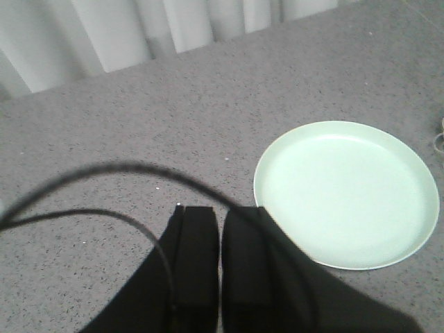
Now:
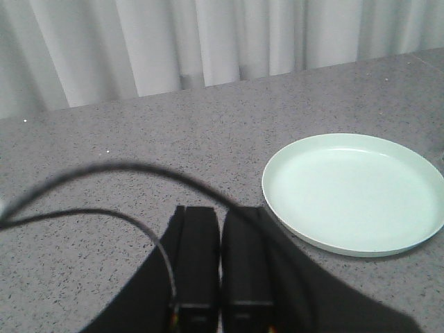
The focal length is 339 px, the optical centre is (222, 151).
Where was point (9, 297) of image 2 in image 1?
out of view
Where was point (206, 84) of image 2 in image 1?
[177, 50]
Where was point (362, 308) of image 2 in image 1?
on the gripper
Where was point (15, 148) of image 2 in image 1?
out of view
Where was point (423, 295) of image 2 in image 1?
[410, 303]
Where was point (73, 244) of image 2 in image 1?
[75, 274]
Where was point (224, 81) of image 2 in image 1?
[197, 45]
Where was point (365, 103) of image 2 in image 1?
[349, 69]
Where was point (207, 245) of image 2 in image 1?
on the gripper
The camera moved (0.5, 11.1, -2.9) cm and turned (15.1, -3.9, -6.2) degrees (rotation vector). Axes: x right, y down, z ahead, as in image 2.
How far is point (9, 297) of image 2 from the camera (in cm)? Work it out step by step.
Same point in image 1: out of view, so can't triangulate
Depth by eye ≈ 32.1 cm
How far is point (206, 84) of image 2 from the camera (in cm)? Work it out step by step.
Same point in image 1: (177, 50)
Lens distortion: small
Corrected for the turn = (177, 50) rotated by (-15.1, 3.9, 6.2) degrees = (208, 140)
Shift in y = 140 - 84 = 56 px
Pixels from centre = 140 - 151 = -11 px
Depth = (focal length × move down - pixels from centre × move ahead) / shift = (339 × 11.1 - (-11) × (-2.9)) / 56 = (3762.9 - 31.9) / 56 = 3731 / 56 = 66.6 cm
